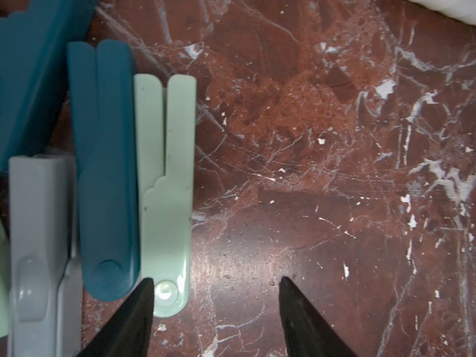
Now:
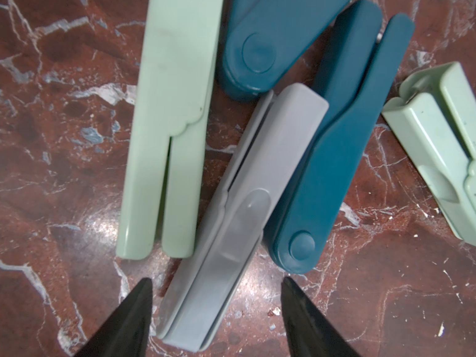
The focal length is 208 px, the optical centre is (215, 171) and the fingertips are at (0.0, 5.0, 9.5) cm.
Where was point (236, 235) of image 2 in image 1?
[31, 298]
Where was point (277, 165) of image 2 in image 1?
[28, 229]
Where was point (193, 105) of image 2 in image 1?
out of view
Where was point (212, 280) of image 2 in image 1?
[28, 346]
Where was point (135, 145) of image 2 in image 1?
out of view
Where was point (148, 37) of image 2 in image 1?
out of view
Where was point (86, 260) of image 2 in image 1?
out of view
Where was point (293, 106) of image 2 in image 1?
[12, 179]
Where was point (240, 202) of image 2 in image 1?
[15, 274]
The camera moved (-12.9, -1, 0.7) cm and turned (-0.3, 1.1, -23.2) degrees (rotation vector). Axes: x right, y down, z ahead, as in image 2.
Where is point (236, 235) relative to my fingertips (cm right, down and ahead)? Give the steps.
In image 1: (31, 298)
Lens distortion: small
With the camera's turn undone = (31, 298) rotated by (0.3, -1.1, 23.2) degrees = (-12, 214)
Parallax in x = -12 - 236 = -248 px
Pixels from centre = -12 - 215 = -227 px
Depth = (focal length × move right - pixels from centre × move ahead) / parallax = (208 × (-12.9) - (-227) × 0.7) / (-248) = (-2683.2 - (-158.9)) / (-248) = -2524.3 / (-248) = 10.2 cm
Right of the camera ≈ 1.0 cm
Down from the camera ≈ 2.9 cm
Offset = (right, down, depth) - fingertips = (1.0, 2.9, 10.2) - (0.0, 5.0, 9.5) = (1.0, -2.1, 0.7) cm
Is that point where the fingertips would close? no
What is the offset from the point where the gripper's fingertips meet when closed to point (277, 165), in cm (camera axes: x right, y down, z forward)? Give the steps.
In image 1: (28, 229)
Lens distortion: small
With the camera's turn undone = (28, 229) rotated by (0.3, -1.1, 23.2) degrees = (13, 148)
Parallax in x = 13 - 277 = -264 px
Pixels from centre = 13 - 215 = -202 px
Depth = (focal length × move right - pixels from centre × move ahead) / parallax = (208 × (-12.9) - (-202) × 0.7) / (-264) = (-2683.2 - (-141.4)) / (-264) = -2541.8 / (-264) = 9.6 cm
Right of the camera = (x - centre x) × depth / focal length = (277 - 215) × 9.6 / 208 = 2.9 cm
Down from the camera = (y - centre y) × depth / focal length = (165 - 171) × 9.6 / 208 = -0.3 cm
Offset = (right, down, depth) - fingertips = (2.9, -0.3, 9.6) - (0.0, 5.0, 9.5) = (2.9, -5.3, 0.1) cm
Is that point where the fingertips would close? no
